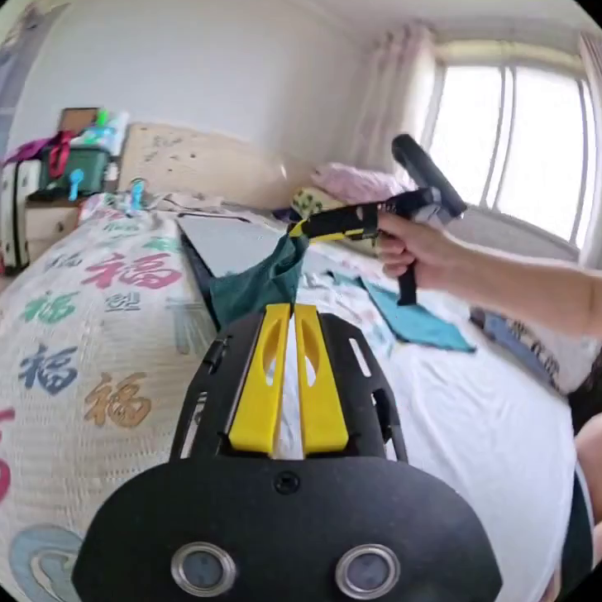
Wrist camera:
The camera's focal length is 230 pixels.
Please determine how far apart the surface at [252, 212] and the surface at [217, 236] are. [cm] Roughly is fine. Number only.
143

Pick the nearer of the surface at [252, 212] and the surface at [145, 405].
surface at [145, 405]

Depth of the surface at [242, 97] from the viewer, in cm? Roughly is fine. Number only.
190

